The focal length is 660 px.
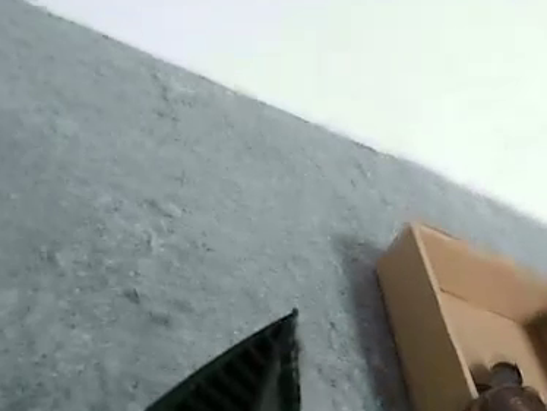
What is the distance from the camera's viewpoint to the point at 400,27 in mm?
493

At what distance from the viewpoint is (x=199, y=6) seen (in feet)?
1.488

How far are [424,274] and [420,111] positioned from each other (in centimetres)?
22.5

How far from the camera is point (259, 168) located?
0.426m

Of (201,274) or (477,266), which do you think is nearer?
(201,274)

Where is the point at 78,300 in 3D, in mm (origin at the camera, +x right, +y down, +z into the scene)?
(-79, 39, 273)

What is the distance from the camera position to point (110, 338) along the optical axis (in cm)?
26.8

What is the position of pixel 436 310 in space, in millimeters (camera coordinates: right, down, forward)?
(85, 55, 338)

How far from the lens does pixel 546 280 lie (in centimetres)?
43.6

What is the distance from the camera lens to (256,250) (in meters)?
0.359

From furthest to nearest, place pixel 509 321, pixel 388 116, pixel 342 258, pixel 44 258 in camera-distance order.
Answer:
1. pixel 388 116
2. pixel 509 321
3. pixel 342 258
4. pixel 44 258

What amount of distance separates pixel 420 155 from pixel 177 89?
23.6 cm

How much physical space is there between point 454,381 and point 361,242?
13.7 centimetres

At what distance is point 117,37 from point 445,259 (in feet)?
0.856

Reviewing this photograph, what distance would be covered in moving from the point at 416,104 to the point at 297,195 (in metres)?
0.172

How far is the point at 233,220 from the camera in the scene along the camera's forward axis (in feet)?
1.212

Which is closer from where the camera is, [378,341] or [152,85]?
[378,341]

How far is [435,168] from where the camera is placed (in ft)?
1.934

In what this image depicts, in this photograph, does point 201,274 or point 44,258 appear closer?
point 44,258

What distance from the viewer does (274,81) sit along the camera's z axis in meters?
0.502

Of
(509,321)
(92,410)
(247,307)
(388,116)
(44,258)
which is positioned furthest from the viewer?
(388,116)

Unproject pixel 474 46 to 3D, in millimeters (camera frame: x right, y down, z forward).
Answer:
(158, -125, 517)

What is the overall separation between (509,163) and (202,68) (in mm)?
304
